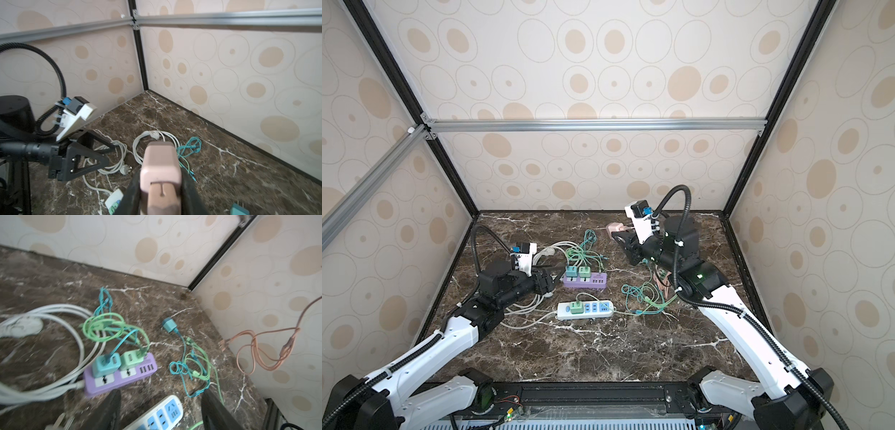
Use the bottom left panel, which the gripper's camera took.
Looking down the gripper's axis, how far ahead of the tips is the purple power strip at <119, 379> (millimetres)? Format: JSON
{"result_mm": 119}

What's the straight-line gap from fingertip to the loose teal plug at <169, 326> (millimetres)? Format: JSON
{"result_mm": 360}

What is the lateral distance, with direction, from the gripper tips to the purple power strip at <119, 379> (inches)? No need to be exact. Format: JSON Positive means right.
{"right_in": -3}

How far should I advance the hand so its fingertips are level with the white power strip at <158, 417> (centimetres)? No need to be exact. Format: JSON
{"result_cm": 9}

